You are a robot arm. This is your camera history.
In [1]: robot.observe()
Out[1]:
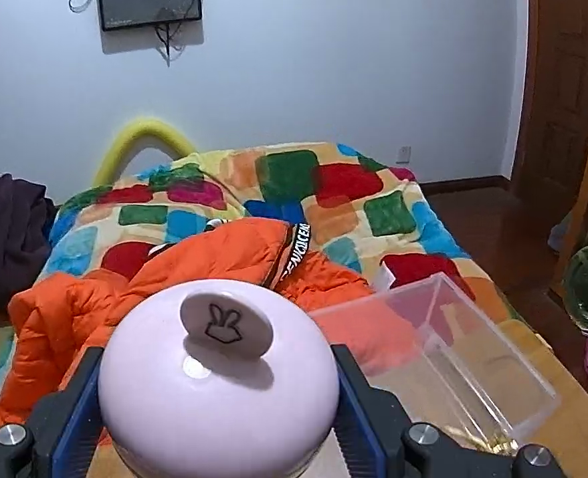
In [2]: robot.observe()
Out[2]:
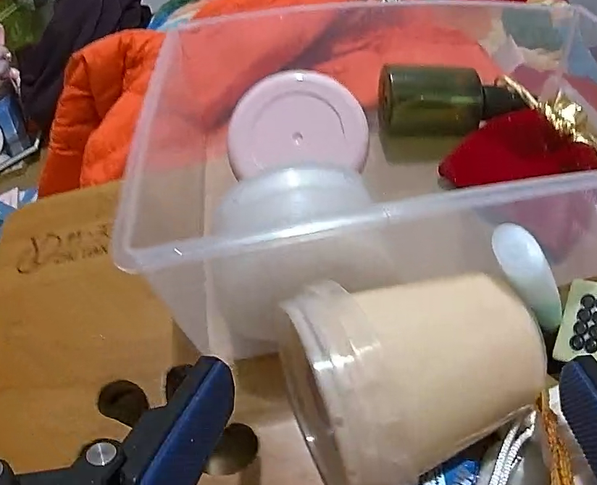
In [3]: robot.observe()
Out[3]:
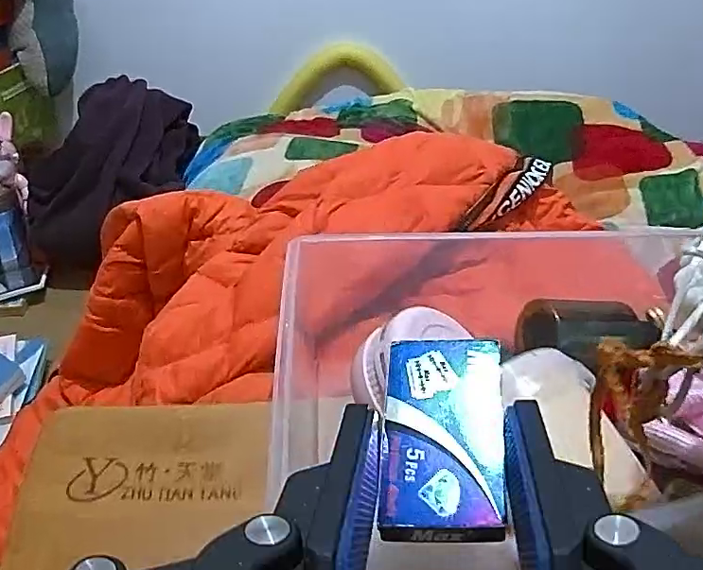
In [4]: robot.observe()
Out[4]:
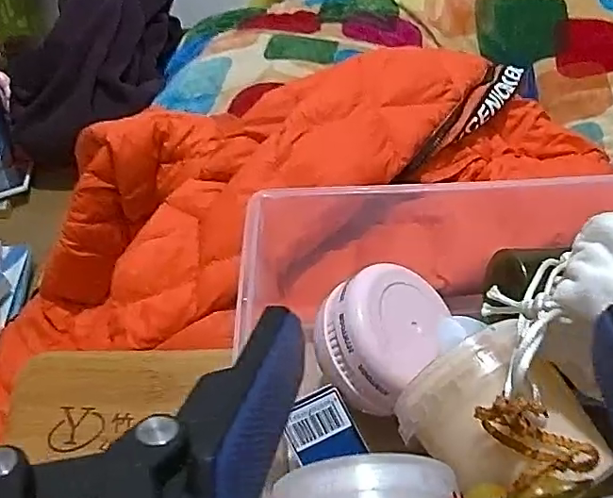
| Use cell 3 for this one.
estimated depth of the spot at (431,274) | 0.270 m |
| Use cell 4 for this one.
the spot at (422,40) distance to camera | 0.897 m |
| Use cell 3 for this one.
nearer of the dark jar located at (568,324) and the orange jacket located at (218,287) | the dark jar |
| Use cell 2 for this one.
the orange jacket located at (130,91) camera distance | 0.354 m |
